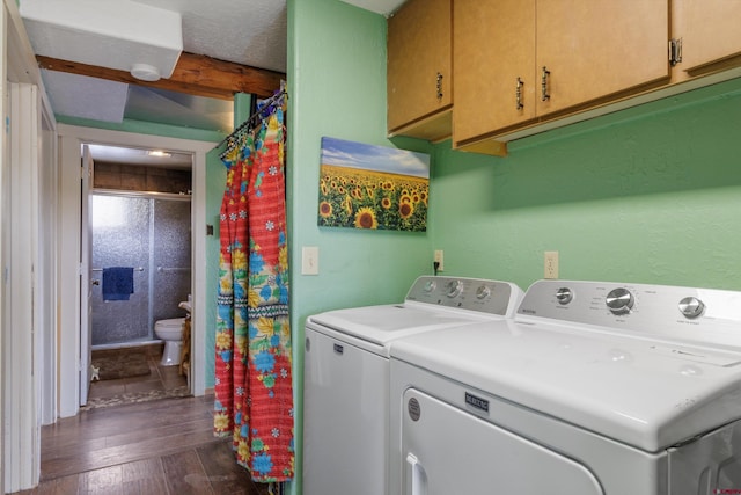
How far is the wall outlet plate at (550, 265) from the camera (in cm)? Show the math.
Opposite edges: (551, 251), (551, 279)
True size ≈ 10.2 cm
Apparent size = 279 - 251 = 28 px
Focal length ≈ 430 px
Distance = focal length · true size / apparent size = 430 · 10.2 / 28 = 156.6 cm
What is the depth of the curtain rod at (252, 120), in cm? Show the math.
Opposite edges: (215, 148), (285, 87)
True size ≈ 43.0 cm
Apparent size = √((285 - 215)² + (148 - 87)²) = 93 px
Distance = focal length · true size / apparent size = 430 · 43.0 / 93 = 198.8 cm
